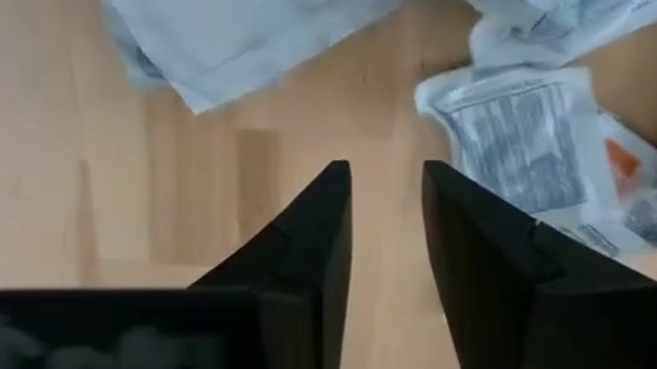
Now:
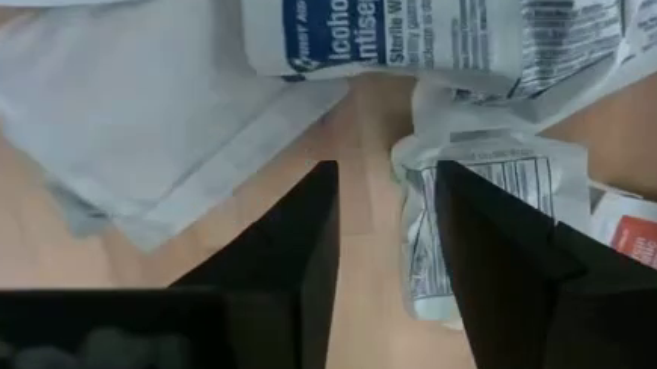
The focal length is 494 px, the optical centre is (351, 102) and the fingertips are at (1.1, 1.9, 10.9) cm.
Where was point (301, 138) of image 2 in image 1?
[352, 37]
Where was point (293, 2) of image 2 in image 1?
out of view
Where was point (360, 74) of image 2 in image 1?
out of view
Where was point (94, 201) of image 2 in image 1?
[153, 60]
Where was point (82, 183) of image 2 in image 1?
[148, 39]
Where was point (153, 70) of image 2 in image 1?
out of view
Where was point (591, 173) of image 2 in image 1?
[594, 93]
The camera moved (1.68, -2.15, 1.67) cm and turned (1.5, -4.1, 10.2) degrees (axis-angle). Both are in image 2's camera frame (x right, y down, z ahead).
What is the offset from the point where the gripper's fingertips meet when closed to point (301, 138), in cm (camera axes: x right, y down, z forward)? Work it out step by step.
In image 1: (352, 37)
Lens distortion: small
Corrected for the turn = (352, 37) rotated by (-1.5, 4.1, -10.2) degrees = (377, 48)
Shift in y = 48 - 138 = -90 px
Pixels from centre = 48 - 102 = -54 px
Depth = (focal length * move down - pixels from centre * move ahead) / shift = (494 * (-2.15) - (-54) * 1.67) / (-90) = (-1062.1 - (-90.18)) / (-90) = -971.92 / (-90) = 10.8 cm
Right of the camera = (x - centre x) * depth / focal length = (301 - 351) * 10.8 / 494 = -1.1 cm
Down from the camera = (y - centre y) * depth / focal length = (138 - 102) * 10.8 / 494 = 0.8 cm
From the fingertips = (right, down, depth) - fingertips = (-1.1, 0.8, 10.8) - (1.1, 1.9, 10.9) = (-2.2, -1.1, -0.1) cm
Is that point where the fingertips would close? maybe
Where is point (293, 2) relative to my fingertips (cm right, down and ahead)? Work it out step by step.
In image 1: out of view, so can't triangulate
Depth by eye ≈ 8.9 cm
Right of the camera = (x - centre x) * depth / focal length = (293 - 351) * 8.9 / 494 = -1.0 cm
Down from the camera = (y - centre y) * depth / focal length = (2 - 102) * 8.9 / 494 = -1.8 cm
From the fingertips = (right, down, depth) - fingertips = (-1.0, -1.8, 8.9) - (1.1, 1.9, 10.9) = (-2.1, -3.7, -2.0) cm
Is that point where the fingertips would close? no
